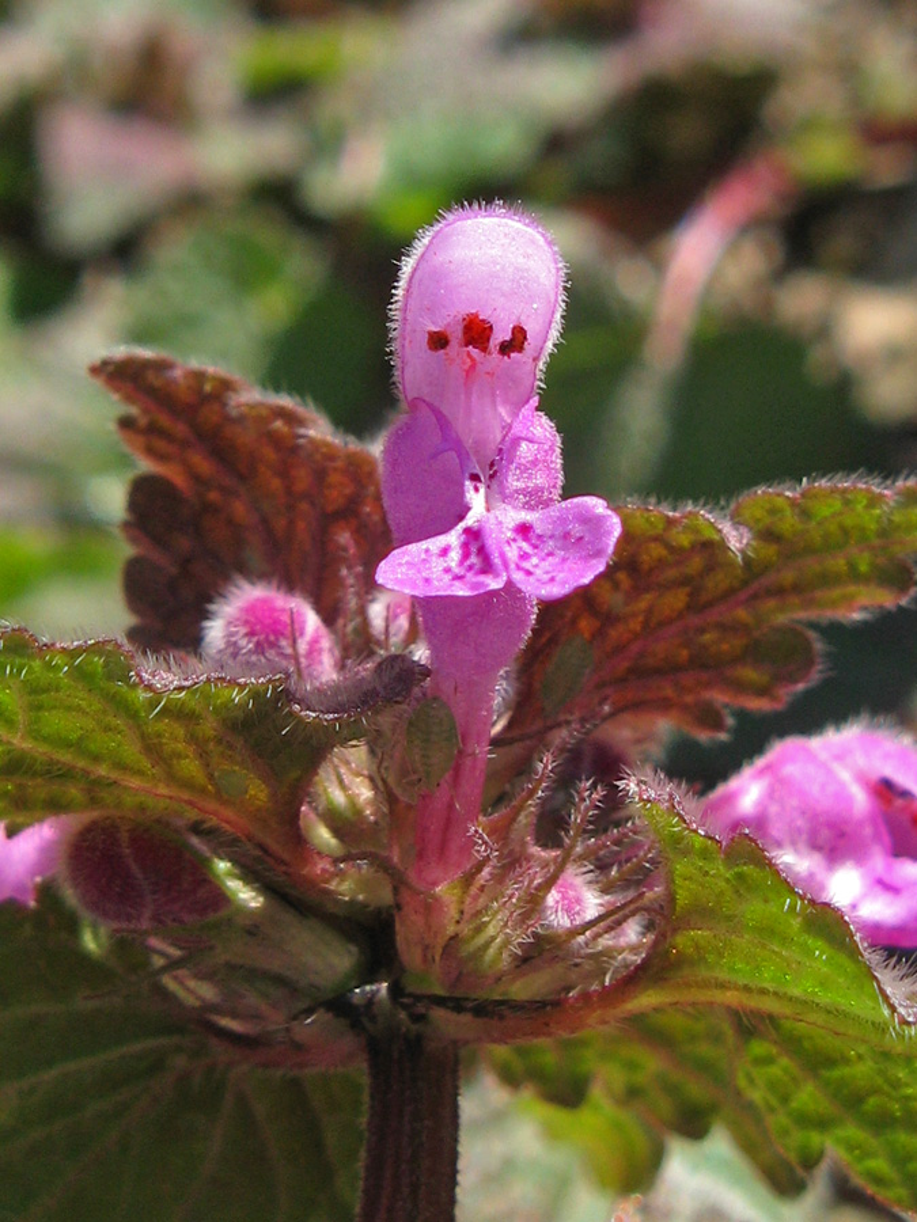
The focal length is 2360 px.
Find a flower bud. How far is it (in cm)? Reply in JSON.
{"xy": [137, 876], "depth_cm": 5.0}
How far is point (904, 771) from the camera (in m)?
0.055
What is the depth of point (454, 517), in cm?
4.7
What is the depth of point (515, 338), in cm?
4.9
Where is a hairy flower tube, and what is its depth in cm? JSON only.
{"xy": [480, 482], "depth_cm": 4.7}
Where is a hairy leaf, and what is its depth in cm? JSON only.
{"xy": [238, 500], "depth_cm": 5.8}
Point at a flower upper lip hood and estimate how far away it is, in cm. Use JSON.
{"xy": [478, 319], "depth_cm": 4.9}
